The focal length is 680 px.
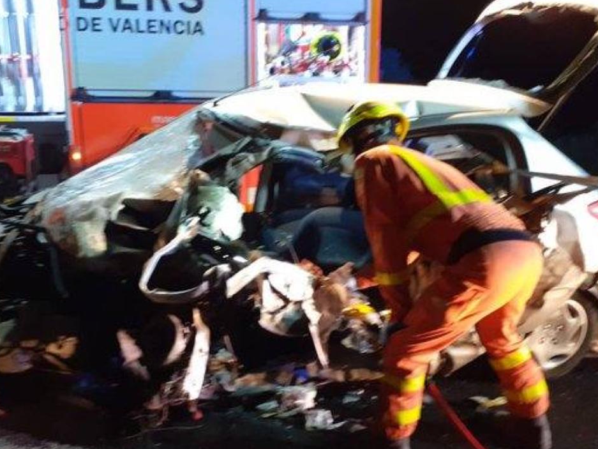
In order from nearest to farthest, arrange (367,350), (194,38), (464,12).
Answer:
1. (367,350)
2. (194,38)
3. (464,12)

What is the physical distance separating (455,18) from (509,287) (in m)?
14.6

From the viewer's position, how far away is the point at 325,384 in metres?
3.55

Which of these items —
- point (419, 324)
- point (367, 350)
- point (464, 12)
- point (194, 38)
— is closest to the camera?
point (419, 324)

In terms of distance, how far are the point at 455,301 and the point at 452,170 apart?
59 centimetres

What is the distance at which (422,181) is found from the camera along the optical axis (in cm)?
292

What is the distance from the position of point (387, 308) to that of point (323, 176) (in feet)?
3.38

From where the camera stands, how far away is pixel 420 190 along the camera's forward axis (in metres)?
2.93

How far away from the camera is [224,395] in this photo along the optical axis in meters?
3.51

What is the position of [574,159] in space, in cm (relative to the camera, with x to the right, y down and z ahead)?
(466, -110, 1184)

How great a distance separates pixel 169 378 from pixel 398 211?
1.38m

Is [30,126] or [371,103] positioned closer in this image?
[371,103]

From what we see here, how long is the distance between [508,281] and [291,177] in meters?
1.90

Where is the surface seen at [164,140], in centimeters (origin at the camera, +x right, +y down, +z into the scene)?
(-86, -53, 430)

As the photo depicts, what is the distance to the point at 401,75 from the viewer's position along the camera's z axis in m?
15.3

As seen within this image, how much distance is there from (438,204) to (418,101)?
3.49ft

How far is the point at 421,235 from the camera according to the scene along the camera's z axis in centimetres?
302

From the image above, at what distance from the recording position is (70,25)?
6.46m

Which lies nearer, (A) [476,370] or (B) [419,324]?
(B) [419,324]

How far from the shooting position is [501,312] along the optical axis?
308cm

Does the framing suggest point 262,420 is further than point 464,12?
No

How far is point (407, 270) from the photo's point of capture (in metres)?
3.06

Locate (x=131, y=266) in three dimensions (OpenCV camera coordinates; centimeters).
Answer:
(-87, 22, 350)
